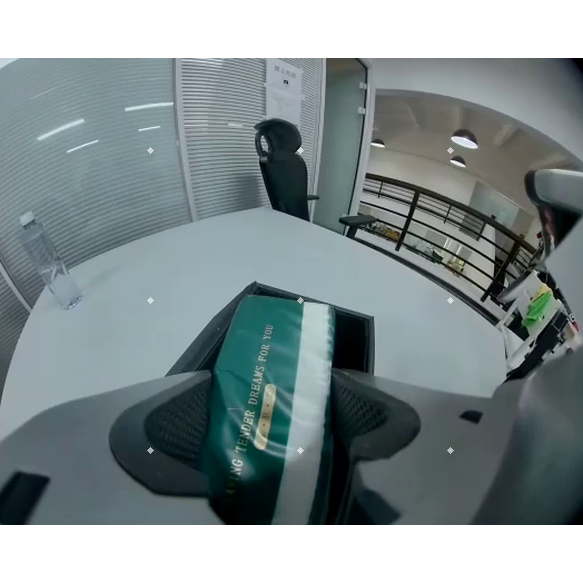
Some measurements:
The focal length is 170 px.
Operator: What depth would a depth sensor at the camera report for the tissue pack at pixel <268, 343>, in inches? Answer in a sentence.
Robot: From the viewpoint of this photo, the tissue pack at pixel <268, 343> is 3.6 inches away.
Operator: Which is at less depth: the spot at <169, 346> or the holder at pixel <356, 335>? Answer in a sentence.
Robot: Checking the spot at <169, 346> against the holder at pixel <356, 335>, the one with less depth is the holder at pixel <356, 335>.
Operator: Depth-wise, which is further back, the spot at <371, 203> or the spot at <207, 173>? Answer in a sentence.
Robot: Of the two, the spot at <371, 203> and the spot at <207, 173>, the farther is the spot at <371, 203>.
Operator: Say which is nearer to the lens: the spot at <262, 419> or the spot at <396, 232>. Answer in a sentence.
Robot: When the spot at <262, 419> and the spot at <396, 232> are compared by distance to the camera, the closer is the spot at <262, 419>.
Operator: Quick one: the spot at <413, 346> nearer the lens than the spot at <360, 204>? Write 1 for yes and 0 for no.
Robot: 1
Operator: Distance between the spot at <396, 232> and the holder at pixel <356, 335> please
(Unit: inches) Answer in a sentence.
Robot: The vector from the spot at <396, 232> to the holder at pixel <356, 335> has a length of 103.1 inches.
